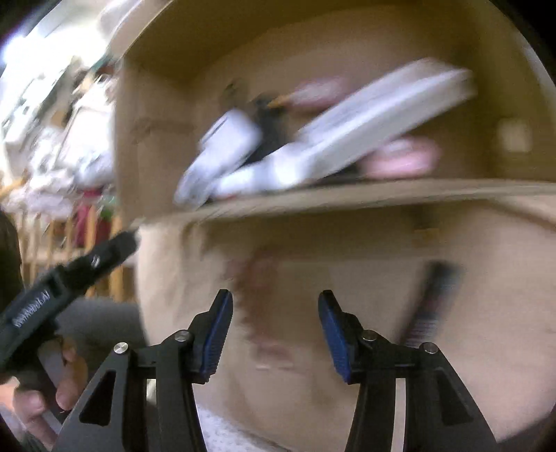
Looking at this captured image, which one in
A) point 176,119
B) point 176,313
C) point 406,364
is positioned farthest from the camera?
point 176,313

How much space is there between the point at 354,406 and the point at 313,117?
21.7cm

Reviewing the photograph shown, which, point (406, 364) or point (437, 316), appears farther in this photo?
point (437, 316)

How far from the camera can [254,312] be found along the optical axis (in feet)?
0.551

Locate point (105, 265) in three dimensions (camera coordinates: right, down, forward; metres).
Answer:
(-0.100, 0.014, 0.095)

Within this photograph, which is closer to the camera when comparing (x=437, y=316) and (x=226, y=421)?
(x=437, y=316)

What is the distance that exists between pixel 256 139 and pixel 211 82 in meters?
0.118

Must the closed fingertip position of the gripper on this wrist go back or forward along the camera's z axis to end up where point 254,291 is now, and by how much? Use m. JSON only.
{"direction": "forward", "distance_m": 0.041}

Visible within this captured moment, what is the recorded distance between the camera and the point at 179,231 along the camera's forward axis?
23.1cm

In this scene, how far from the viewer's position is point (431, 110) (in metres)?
0.082

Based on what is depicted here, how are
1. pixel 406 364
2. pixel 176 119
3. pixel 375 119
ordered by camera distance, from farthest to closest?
pixel 176 119, pixel 375 119, pixel 406 364

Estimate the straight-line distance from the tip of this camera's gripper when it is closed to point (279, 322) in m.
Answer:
0.037

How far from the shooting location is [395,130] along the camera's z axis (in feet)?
0.321

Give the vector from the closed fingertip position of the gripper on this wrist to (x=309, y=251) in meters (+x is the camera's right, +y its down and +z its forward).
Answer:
(0.022, -0.029, 0.022)

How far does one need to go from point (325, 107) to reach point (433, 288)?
0.144 meters

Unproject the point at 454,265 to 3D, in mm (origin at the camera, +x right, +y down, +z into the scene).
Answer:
(112, 16, 99)

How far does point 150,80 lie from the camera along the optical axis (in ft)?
0.456

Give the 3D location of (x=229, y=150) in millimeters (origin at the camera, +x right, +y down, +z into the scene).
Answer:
(-40, -76, 166)

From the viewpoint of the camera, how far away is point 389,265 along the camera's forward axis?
0.400 feet

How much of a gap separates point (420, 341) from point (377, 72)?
193mm

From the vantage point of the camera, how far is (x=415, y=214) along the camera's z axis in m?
0.116

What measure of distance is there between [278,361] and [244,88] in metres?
0.248

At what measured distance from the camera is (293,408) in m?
0.140

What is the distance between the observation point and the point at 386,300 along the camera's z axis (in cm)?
12.0

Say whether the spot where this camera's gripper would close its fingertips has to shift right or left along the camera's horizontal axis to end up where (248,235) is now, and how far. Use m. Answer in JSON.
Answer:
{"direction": "left", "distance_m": 0.025}

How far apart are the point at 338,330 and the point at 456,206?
11.0 cm

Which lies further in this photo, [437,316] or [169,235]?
[169,235]
